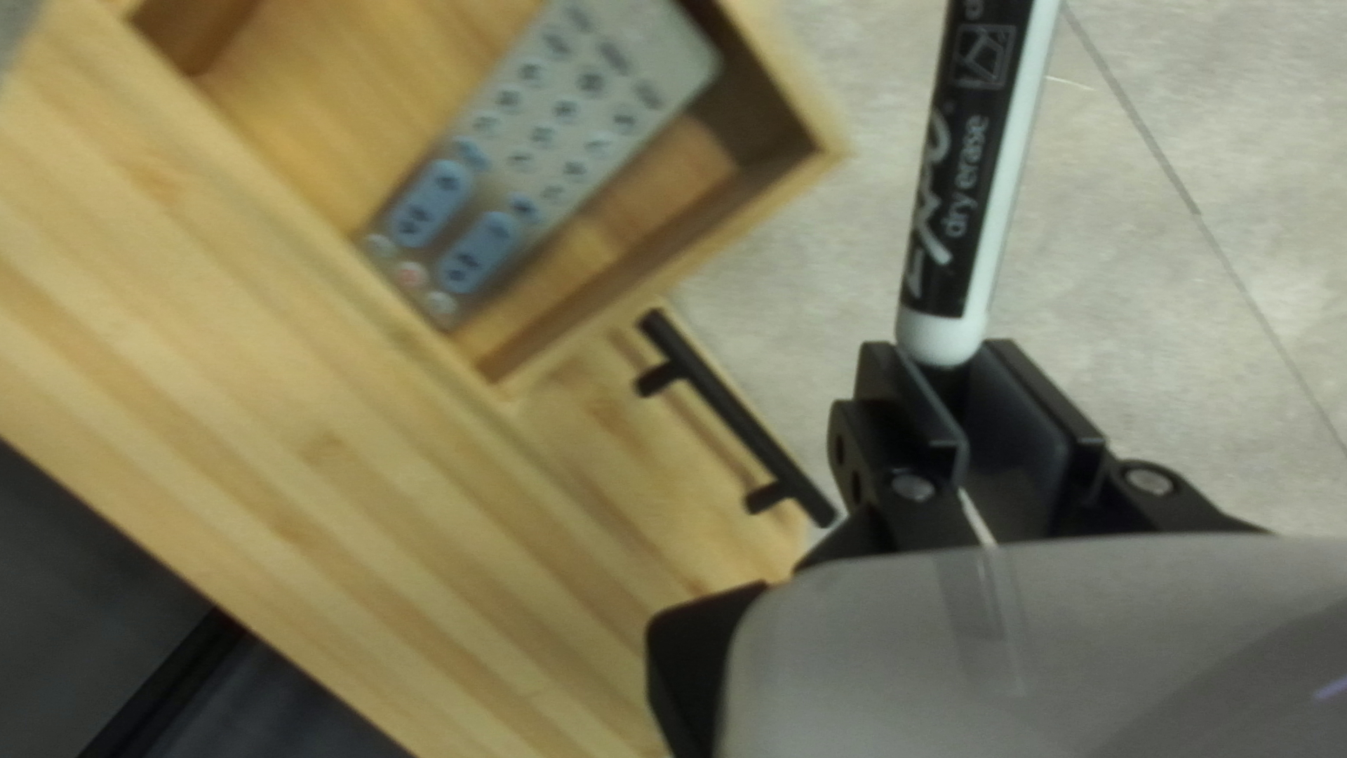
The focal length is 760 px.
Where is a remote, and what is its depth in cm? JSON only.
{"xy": [563, 140], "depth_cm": 24.5}
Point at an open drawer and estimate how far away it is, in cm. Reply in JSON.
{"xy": [675, 267], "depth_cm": 22.1}
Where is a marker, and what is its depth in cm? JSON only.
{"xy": [969, 168], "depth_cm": 13.2}
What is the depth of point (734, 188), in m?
0.241
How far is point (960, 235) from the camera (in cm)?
13.7
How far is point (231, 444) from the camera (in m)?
0.282
